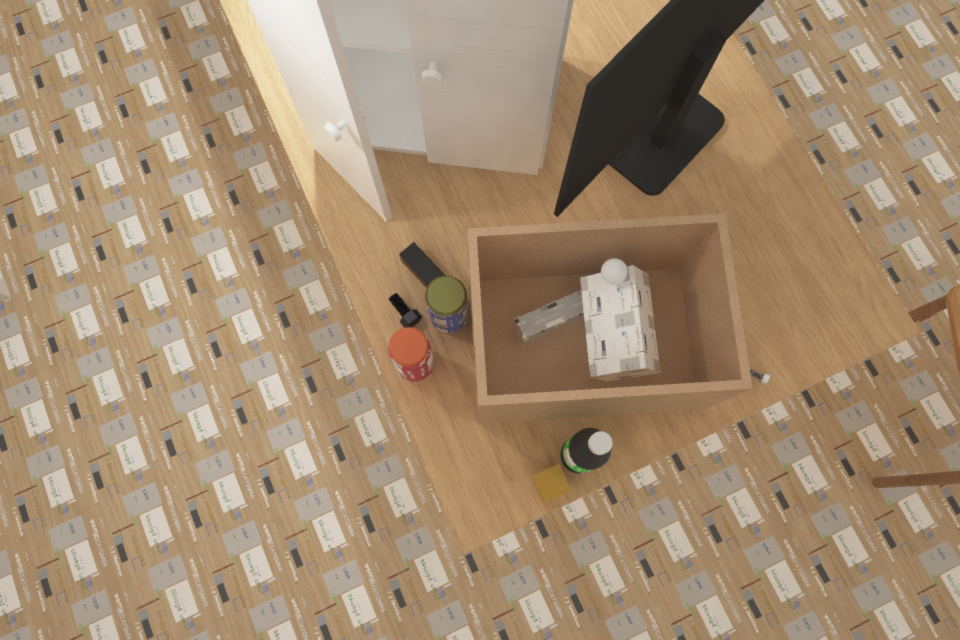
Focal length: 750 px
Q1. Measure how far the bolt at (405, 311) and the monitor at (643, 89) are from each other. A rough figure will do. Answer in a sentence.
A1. That's roughly 52 centimeters.

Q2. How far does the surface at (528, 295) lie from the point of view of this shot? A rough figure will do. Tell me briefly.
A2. Approximately 129 centimeters.

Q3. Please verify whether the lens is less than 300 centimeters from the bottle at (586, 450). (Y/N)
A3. Y

